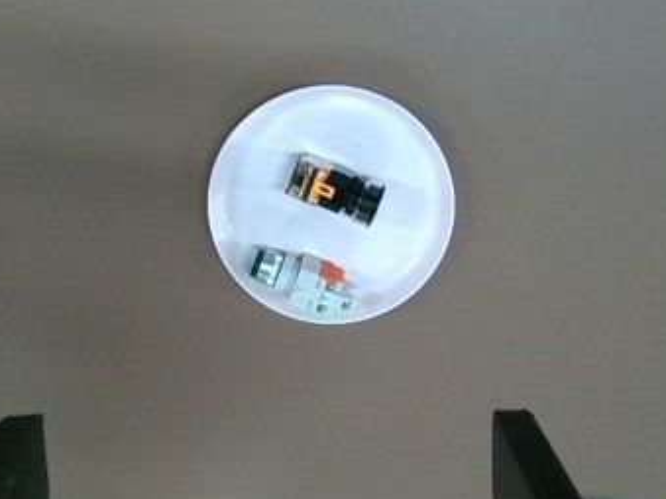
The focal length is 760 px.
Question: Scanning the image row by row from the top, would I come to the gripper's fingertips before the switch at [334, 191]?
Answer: No

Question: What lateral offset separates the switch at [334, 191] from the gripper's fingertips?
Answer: Right by 1.0in

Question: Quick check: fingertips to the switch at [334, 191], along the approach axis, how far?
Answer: 15.3in

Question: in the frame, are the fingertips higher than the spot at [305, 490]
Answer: Yes

